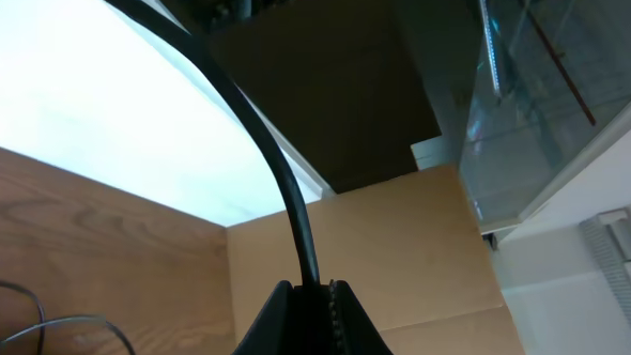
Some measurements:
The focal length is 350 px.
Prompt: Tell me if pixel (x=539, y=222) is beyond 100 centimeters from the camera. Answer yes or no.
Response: yes

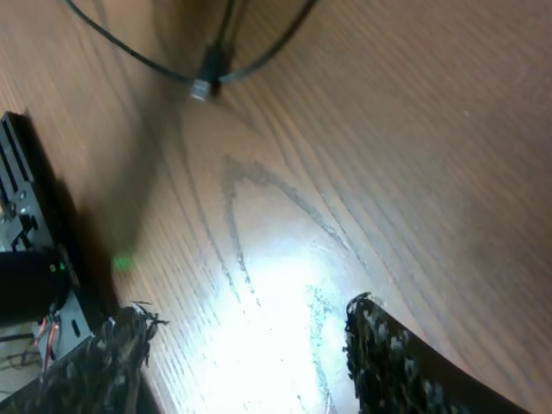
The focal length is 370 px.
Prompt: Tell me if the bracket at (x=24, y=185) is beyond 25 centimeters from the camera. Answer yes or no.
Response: yes

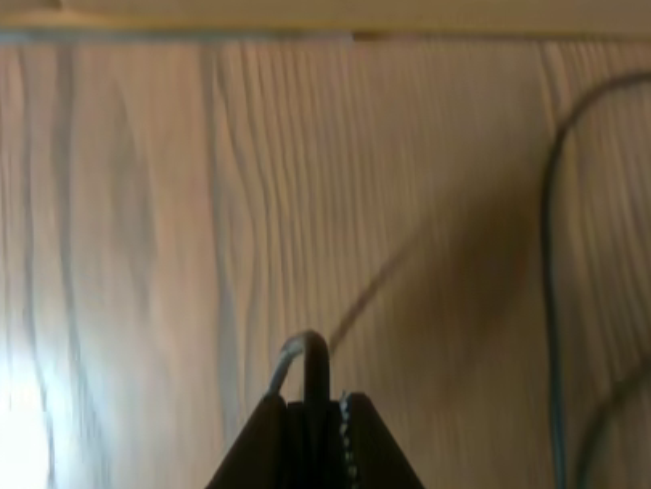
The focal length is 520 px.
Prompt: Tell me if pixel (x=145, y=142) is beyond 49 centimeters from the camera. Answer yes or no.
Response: no

